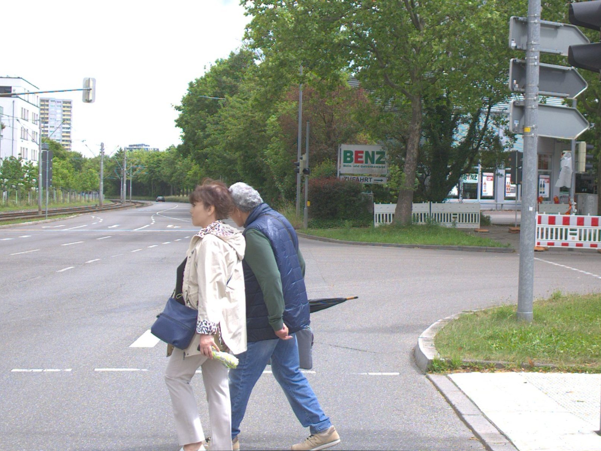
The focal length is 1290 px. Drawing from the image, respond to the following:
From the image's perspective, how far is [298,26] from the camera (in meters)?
41.8

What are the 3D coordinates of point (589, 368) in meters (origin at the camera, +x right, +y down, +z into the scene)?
(2.48, 1.22, 11.07)

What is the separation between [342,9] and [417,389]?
3372 centimetres

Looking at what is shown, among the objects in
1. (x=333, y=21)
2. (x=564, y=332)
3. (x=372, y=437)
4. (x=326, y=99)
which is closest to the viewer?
(x=372, y=437)

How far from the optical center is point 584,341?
12721 millimetres

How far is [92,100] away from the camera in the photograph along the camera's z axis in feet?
174

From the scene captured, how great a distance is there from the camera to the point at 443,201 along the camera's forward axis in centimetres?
4921

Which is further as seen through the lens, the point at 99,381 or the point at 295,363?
the point at 99,381

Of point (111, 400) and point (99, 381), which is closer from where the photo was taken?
point (111, 400)

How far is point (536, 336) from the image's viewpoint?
1238cm

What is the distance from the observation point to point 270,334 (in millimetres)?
7378

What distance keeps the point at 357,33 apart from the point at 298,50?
81.3 inches

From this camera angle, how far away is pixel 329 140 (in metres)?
58.8

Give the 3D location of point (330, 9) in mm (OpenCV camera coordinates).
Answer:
(999, -7157, 42968)

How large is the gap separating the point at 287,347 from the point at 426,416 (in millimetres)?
2074

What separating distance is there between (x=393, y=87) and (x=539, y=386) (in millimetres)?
40962

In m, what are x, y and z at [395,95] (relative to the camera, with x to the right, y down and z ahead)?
(3.39, -4.61, 46.00)

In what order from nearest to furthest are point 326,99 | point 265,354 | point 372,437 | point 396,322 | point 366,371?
point 265,354, point 372,437, point 366,371, point 396,322, point 326,99

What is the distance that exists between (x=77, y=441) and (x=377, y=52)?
158 ft

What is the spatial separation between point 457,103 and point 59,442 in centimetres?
4365

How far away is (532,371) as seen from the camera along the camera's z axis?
36.2 ft

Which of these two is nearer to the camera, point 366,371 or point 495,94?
point 366,371

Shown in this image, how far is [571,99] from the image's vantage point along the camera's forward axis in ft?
47.8
